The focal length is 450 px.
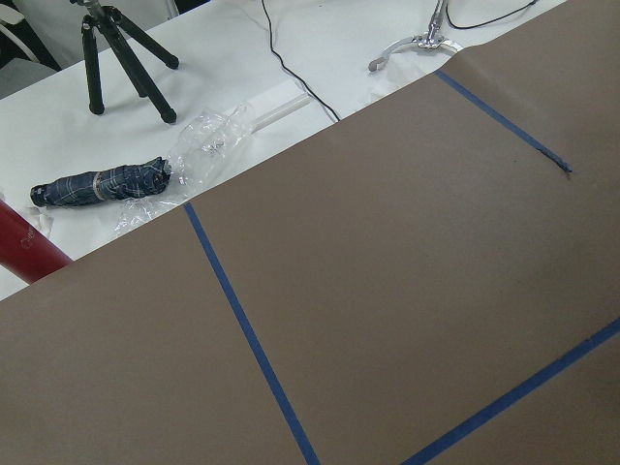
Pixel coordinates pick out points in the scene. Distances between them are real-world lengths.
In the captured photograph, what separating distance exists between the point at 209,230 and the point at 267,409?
0.233 meters

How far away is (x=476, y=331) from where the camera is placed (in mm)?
427

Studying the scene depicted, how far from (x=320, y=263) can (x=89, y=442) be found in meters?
0.290

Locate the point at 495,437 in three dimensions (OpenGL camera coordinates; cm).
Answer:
(15.4, -16.9, -37.5)

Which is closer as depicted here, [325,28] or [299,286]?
[299,286]

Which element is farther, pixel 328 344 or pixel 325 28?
pixel 325 28

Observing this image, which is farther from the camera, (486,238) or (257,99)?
(257,99)

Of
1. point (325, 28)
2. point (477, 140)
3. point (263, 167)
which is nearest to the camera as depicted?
point (477, 140)

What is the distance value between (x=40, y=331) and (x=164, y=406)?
0.638 feet

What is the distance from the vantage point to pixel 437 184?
1.744 feet

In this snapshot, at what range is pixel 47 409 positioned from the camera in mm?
464

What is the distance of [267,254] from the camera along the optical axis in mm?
521

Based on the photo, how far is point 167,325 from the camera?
49.4 cm

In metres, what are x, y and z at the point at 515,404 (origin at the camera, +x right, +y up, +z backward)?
(0.176, -0.145, -0.386)

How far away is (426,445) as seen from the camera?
38.1 cm

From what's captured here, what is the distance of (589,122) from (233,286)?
46.6cm

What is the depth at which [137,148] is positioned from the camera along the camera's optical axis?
2.737 feet

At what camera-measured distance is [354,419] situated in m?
0.403

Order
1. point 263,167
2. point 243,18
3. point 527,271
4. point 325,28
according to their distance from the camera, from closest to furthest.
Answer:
1. point 527,271
2. point 263,167
3. point 325,28
4. point 243,18

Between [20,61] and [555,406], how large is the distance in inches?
81.68

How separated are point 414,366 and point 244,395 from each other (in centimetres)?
16.4

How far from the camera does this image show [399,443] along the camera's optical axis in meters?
0.386

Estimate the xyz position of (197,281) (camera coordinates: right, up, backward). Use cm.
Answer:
(-13.0, -5.3, -51.9)
